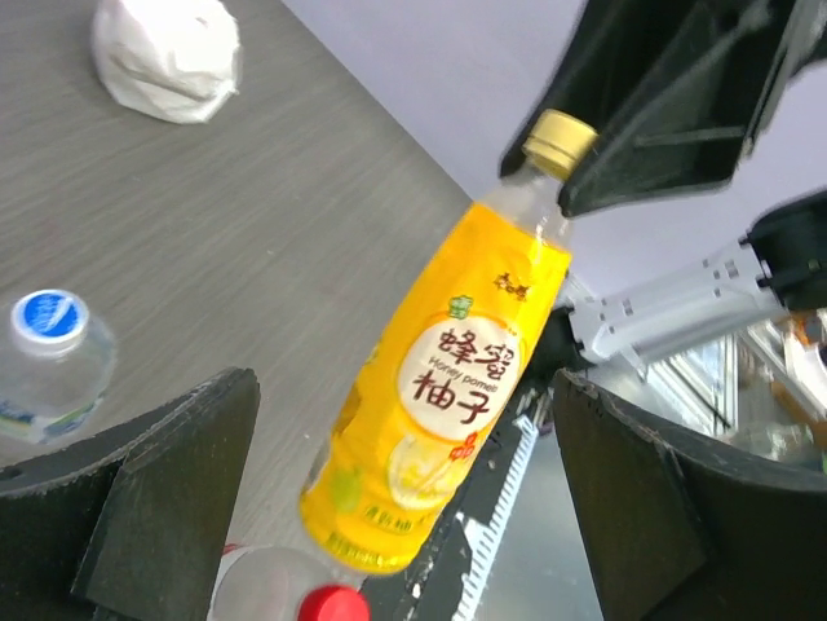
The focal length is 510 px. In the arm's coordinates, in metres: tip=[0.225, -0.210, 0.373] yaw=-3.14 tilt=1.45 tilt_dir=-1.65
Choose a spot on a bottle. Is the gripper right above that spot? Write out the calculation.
Bottle: at (446, 390)
Where the gripper would land: (170, 533)
Gap right in the image ≈ 0.045 m
Gap up in the image ≈ 0.021 m
Image right, in the arm's axes = (cos(yaw), sin(yaw)) = (cos(-3.14), sin(-3.14)) = (-1.000, -0.002)
Image up, in the arm's axes = (-sin(yaw), cos(yaw)) = (0.002, -1.000)
Move = gap right * image right + gap up * image up = 0.045 * (-1.000, -0.002) + 0.021 * (0.002, -1.000) = (-0.045, -0.021) m
Target = tip + move = (0.225, -0.210) + (-0.045, -0.021) = (0.180, -0.231) m
Length of the move = sqrt((-0.045)^2 + (-0.021)^2) = 0.050 m
Lined up (within 0.02 m)? 0.050 >= 0.02, so no
